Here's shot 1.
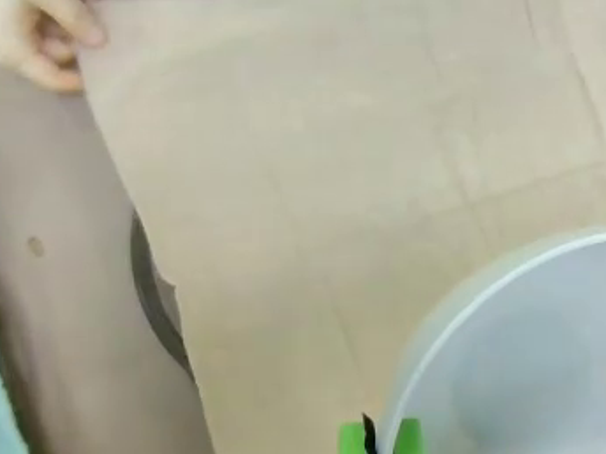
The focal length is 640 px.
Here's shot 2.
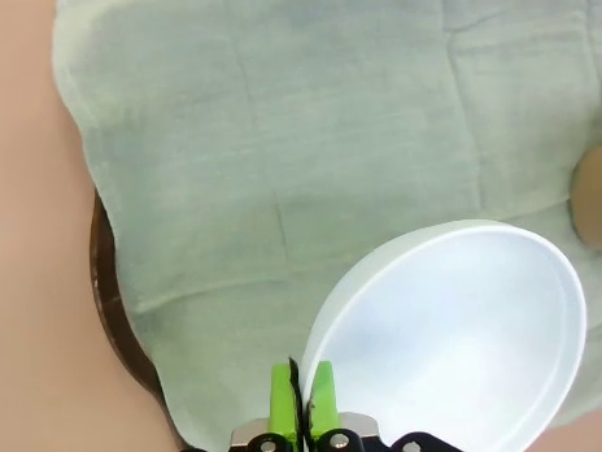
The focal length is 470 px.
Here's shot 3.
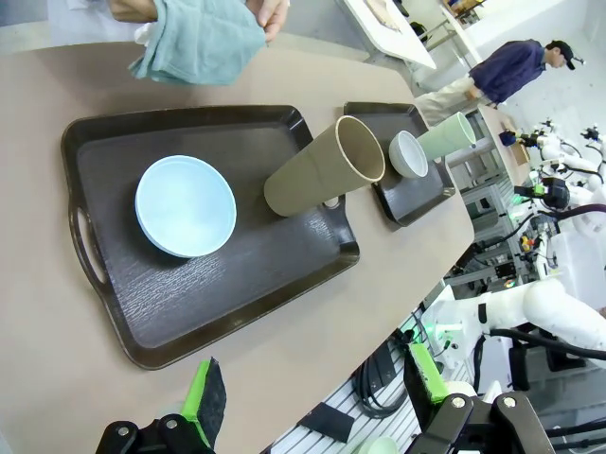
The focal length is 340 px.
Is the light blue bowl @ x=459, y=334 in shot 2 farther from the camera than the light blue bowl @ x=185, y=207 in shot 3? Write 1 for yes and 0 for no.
0
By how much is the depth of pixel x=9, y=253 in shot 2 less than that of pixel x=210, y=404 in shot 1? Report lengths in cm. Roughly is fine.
18 cm
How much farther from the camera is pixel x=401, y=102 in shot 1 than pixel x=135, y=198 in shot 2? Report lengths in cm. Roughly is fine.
15 cm
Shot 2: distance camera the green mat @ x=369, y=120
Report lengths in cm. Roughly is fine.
23 cm
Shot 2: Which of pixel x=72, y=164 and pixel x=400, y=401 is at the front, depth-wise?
pixel x=400, y=401
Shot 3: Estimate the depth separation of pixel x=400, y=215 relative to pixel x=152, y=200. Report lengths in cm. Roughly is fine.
45 cm
